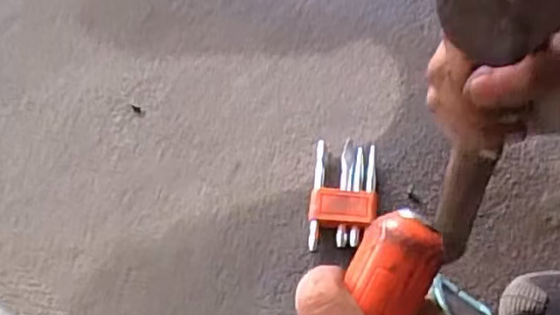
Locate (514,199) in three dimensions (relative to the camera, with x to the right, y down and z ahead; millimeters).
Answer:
(253, 45, 688)

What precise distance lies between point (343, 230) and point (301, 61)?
233 millimetres

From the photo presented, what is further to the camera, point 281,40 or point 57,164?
point 281,40

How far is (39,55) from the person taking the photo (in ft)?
2.58

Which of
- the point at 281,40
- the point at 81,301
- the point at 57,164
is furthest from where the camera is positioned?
the point at 281,40

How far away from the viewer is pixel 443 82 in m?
0.35

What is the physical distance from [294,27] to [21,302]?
0.43m

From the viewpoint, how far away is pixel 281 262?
2.099 feet

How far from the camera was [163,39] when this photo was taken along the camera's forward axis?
80.0cm

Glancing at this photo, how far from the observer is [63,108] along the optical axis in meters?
0.75

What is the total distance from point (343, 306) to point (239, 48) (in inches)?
22.34

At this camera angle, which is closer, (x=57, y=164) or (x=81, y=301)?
(x=81, y=301)

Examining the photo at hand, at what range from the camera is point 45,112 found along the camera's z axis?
0.75 metres

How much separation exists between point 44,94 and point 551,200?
56.8 centimetres

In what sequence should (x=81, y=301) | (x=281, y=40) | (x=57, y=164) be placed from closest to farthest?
(x=81, y=301)
(x=57, y=164)
(x=281, y=40)

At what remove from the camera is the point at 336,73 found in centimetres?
76.7

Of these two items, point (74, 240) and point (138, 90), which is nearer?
point (74, 240)

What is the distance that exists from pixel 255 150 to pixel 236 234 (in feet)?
0.35

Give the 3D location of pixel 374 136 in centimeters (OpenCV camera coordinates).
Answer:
(10.6, -2.3, 72.4)

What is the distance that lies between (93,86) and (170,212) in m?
0.18

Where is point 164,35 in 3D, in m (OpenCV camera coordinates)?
(-0.133, -0.143, 0.803)

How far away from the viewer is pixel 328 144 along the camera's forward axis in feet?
2.36

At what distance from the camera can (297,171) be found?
703mm
